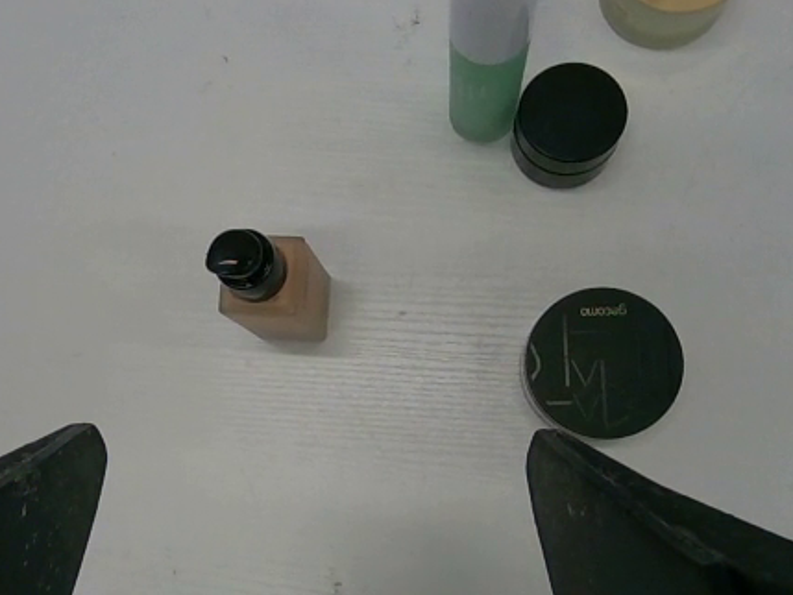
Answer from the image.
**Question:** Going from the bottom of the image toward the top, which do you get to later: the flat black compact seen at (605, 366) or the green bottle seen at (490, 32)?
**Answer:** the green bottle

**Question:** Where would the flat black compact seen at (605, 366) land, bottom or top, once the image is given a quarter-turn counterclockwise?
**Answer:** top

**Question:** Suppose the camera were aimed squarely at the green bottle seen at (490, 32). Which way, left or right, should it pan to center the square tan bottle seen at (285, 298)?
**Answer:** left

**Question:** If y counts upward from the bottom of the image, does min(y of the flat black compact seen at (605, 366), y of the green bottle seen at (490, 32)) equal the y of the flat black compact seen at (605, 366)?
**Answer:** yes

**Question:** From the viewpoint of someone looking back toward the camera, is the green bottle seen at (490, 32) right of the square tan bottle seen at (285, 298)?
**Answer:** no

